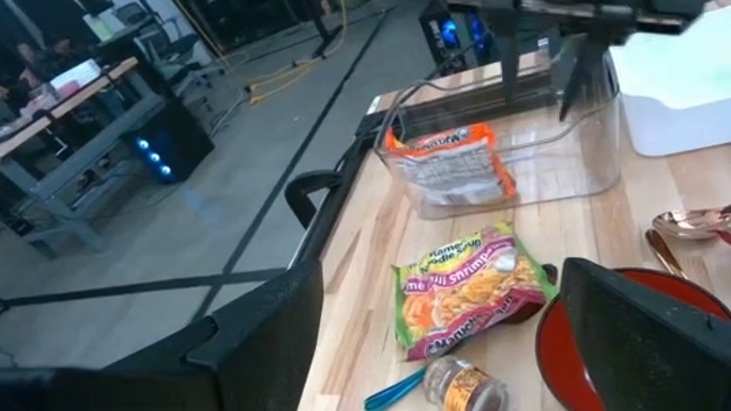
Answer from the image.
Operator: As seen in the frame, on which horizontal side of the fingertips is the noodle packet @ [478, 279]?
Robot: Right.
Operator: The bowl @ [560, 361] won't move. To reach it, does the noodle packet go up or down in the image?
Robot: Down.
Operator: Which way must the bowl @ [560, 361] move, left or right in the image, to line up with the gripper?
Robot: Left.
